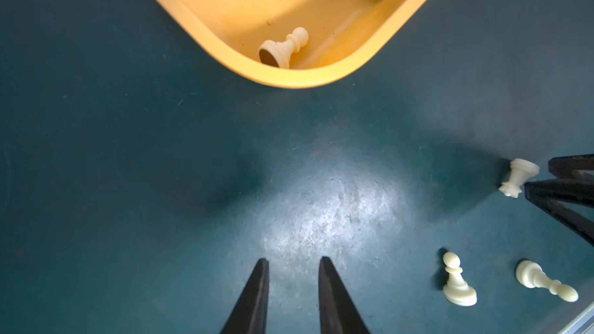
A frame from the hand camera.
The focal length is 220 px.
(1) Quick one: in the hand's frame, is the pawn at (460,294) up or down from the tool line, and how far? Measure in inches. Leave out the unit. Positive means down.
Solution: 3.1
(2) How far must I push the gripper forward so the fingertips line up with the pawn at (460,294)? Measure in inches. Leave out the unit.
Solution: 1.6
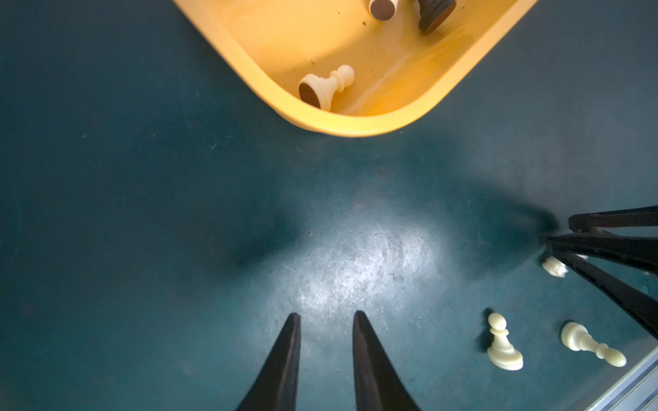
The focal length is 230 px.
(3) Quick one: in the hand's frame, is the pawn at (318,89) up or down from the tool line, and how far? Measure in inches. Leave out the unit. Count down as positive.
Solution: -3.2
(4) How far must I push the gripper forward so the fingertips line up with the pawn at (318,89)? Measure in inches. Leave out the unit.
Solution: 2.7
